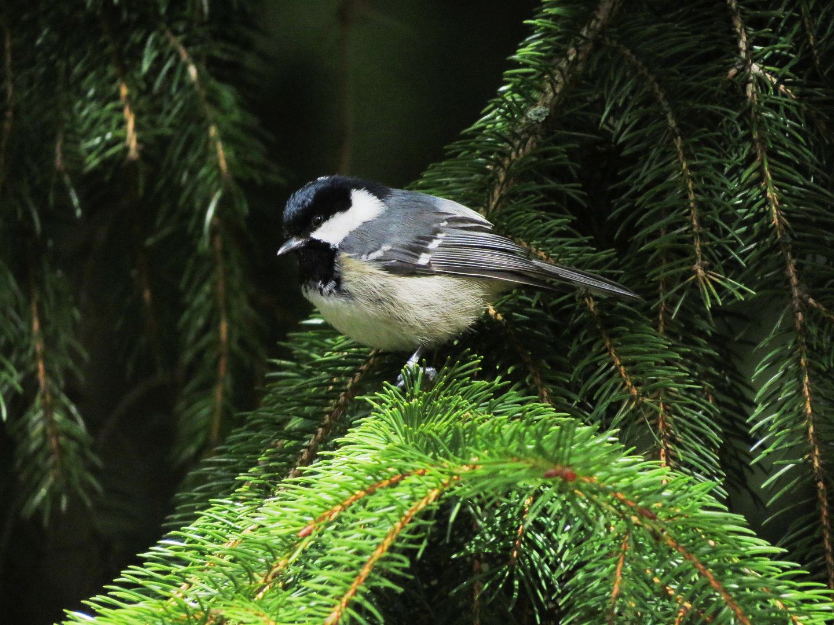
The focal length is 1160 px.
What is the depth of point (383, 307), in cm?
36.5
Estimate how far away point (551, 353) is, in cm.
32.7
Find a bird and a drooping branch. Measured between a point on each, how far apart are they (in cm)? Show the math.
Bird: pixel (408, 263), depth ≈ 38.2 cm
Drooping branch: pixel (214, 241), depth ≈ 38.4 cm
Offset in the image plane ≈ 6.5 cm
Depth offset = 38.4 - 38.2 = 0.2 cm
Total distance = √(offset in the image plane² + depth offset²) = √(6.5² + 0.2²) = 6.5 cm
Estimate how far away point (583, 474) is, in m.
0.25
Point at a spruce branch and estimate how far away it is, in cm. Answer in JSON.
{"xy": [680, 159], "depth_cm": 32.0}
